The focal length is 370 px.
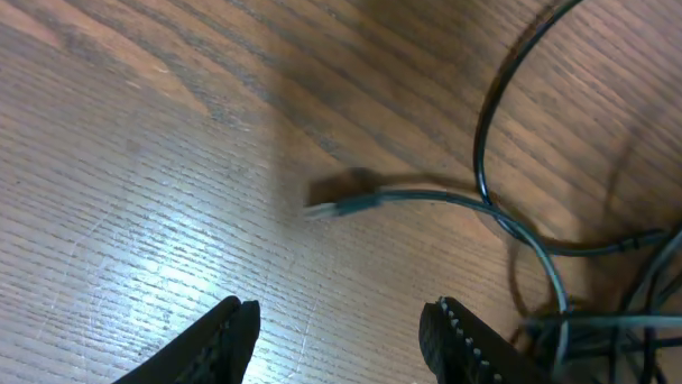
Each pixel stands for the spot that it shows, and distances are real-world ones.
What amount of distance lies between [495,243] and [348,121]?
99 mm

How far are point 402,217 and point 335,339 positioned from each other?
70 millimetres

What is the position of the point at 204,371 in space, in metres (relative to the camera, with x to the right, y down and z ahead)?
(-0.027, 0.036, 0.072)

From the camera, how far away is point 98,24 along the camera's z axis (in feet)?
0.473

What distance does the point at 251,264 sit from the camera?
0.557ft

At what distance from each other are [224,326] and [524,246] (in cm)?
16.5

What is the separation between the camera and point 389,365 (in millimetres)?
190

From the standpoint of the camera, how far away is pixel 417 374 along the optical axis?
0.194 meters

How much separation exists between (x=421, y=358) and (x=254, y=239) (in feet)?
0.356

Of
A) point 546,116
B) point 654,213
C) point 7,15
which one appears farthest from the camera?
point 654,213

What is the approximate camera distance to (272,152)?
16.3cm

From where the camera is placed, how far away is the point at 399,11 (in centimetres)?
16.3

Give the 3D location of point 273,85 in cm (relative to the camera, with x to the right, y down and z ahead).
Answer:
(-3.0, -4.6, 15.9)

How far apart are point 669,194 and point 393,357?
0.179 metres

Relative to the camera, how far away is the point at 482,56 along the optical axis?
17.2 cm

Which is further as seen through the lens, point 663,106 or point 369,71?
point 663,106

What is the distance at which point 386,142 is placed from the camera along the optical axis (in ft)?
0.561

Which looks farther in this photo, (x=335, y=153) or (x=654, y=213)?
(x=654, y=213)

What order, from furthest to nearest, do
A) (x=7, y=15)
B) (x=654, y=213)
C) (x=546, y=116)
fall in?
(x=654, y=213) > (x=546, y=116) > (x=7, y=15)

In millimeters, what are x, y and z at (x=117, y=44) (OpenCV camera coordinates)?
(-91, -60, 146)

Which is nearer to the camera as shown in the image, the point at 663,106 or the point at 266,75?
the point at 266,75

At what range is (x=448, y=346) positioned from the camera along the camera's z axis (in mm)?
87

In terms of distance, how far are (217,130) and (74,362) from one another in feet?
0.403
